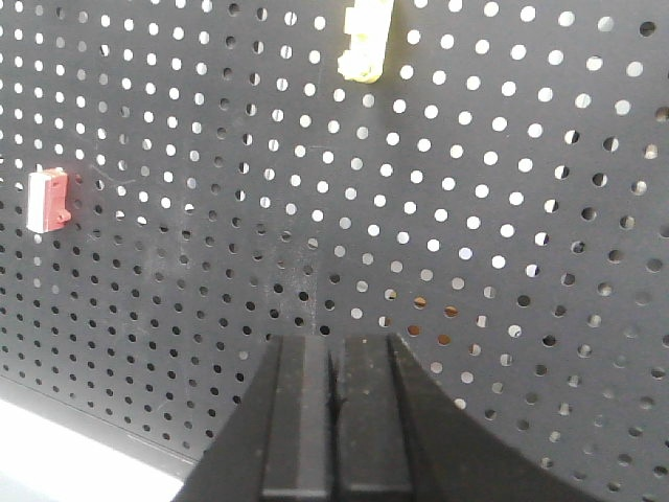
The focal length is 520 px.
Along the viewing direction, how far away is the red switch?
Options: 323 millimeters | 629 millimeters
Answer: 323 millimeters
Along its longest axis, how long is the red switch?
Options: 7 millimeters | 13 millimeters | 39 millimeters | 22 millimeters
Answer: 39 millimeters
